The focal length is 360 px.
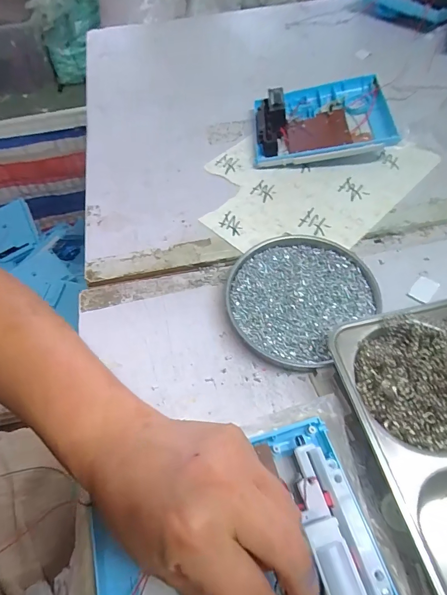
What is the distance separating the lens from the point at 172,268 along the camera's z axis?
37.2 cm

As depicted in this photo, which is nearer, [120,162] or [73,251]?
[120,162]

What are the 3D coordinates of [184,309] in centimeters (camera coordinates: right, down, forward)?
(-3.8, 1.2, 35.4)

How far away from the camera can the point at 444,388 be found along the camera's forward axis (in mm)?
263

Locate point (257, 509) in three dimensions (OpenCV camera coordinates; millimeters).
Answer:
(16, 98, 165)

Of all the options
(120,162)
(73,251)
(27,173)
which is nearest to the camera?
(120,162)

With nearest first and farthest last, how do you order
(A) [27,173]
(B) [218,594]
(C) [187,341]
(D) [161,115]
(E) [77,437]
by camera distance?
(B) [218,594] < (E) [77,437] < (C) [187,341] < (D) [161,115] < (A) [27,173]

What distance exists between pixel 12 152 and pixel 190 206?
35.04 inches

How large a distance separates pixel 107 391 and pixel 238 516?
0.111 meters

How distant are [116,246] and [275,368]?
210 millimetres

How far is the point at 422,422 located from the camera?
257 mm

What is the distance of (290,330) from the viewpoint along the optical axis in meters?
0.327

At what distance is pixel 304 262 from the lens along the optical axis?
0.364 m

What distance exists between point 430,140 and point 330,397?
382mm

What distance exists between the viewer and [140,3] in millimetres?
1477

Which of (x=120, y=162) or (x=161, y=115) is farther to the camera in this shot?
(x=161, y=115)

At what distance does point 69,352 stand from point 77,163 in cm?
101.1

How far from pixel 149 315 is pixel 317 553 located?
234mm

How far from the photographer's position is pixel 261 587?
16.1cm

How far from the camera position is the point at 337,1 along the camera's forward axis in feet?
2.311

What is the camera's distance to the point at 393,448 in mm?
251

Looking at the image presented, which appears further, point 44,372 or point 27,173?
point 27,173

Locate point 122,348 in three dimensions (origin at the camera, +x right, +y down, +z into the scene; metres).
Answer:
(-0.093, 0.047, 0.333)
